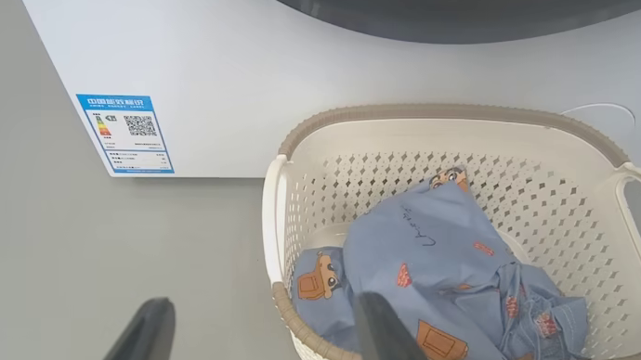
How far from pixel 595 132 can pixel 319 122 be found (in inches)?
8.64

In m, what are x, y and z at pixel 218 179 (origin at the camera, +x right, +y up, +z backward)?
(-0.112, 0.000, -0.500)

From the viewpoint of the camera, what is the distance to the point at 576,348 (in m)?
0.360

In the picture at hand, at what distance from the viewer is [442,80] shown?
395mm

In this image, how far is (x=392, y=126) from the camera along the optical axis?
408mm

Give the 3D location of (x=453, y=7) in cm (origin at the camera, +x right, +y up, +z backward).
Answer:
(8.0, 10.4, -30.2)

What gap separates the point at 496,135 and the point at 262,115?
20.3cm

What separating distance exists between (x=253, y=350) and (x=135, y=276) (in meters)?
0.136

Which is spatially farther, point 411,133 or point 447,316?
point 411,133

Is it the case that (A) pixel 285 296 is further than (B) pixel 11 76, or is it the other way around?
(B) pixel 11 76

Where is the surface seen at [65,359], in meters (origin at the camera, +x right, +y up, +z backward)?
(-0.222, -0.157, -0.369)

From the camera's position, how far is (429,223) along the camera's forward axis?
39.4 centimetres

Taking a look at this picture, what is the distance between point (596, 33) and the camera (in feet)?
1.211

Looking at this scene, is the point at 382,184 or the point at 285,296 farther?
the point at 382,184

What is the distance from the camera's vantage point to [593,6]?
0.302 meters

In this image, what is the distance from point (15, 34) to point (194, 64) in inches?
17.01

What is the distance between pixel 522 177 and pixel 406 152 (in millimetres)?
110

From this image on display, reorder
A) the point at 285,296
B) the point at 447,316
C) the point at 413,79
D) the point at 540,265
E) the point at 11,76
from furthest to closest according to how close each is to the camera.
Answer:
the point at 11,76, the point at 540,265, the point at 413,79, the point at 447,316, the point at 285,296

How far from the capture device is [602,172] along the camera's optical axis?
391mm

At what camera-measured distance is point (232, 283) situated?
0.428 meters

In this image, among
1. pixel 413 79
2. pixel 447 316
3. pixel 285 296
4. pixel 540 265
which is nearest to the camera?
pixel 285 296

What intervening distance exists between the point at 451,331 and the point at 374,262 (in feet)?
0.246

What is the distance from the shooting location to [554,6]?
30.2 centimetres
